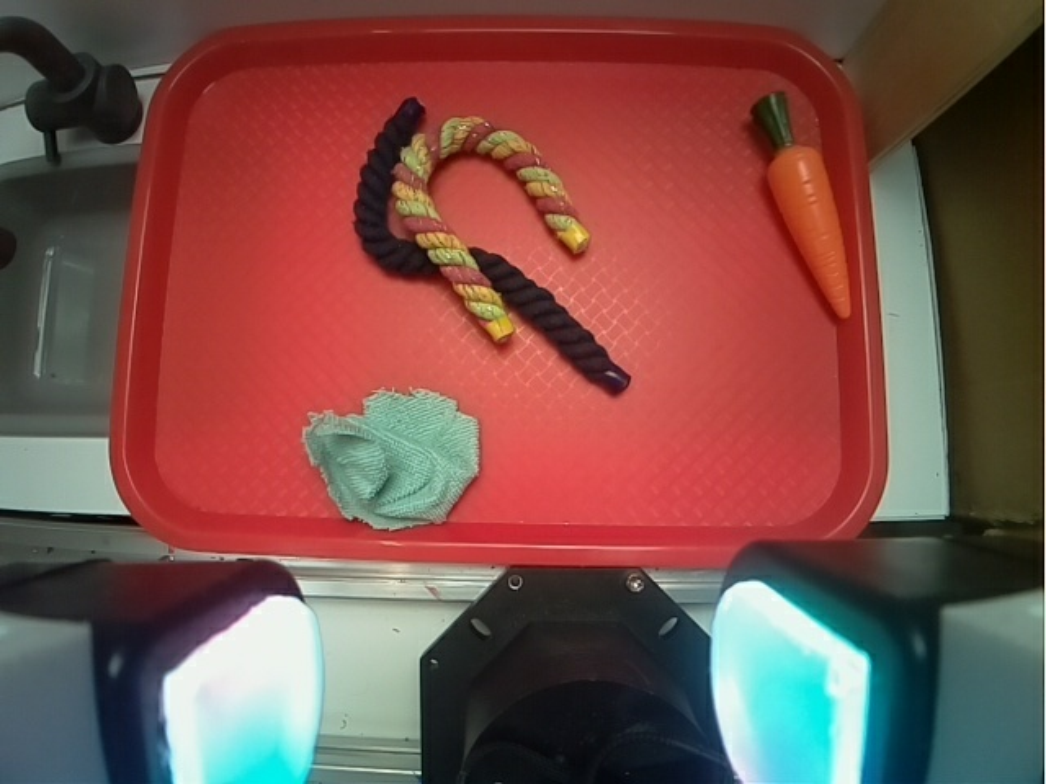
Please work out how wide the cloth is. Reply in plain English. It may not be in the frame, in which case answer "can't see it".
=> To fit around the cloth, the fingers should spread 3.3 in.
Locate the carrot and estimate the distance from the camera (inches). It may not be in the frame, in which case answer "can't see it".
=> (811, 203), 10.6 in
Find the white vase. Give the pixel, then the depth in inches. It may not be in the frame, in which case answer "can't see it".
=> can't see it
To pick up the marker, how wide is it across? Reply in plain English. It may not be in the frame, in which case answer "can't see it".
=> can't see it
